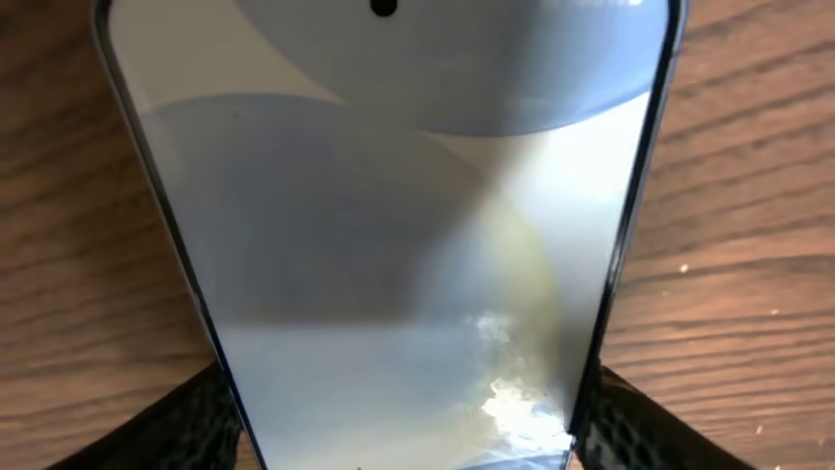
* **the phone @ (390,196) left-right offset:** left 0.3 centimeters
